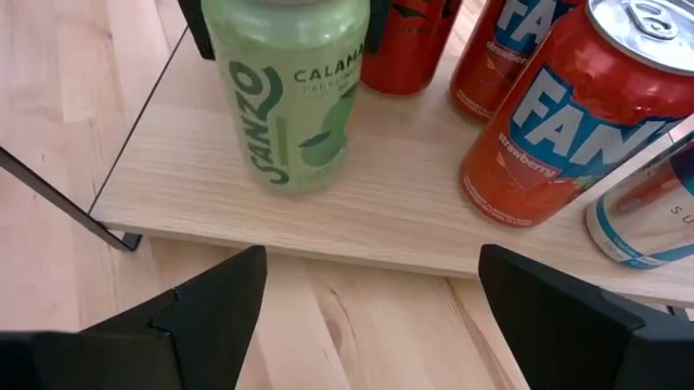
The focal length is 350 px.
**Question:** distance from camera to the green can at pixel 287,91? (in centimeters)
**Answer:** Around 13.8cm.

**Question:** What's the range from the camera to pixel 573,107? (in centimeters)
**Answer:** Around 14.2cm.

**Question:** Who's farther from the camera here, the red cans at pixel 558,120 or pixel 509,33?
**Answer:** Pixel 509,33.

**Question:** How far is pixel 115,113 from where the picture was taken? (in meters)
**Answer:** Around 0.292m.

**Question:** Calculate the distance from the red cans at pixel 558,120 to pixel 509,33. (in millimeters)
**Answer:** Around 84mm.

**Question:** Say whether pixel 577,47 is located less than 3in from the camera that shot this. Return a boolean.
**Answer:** False

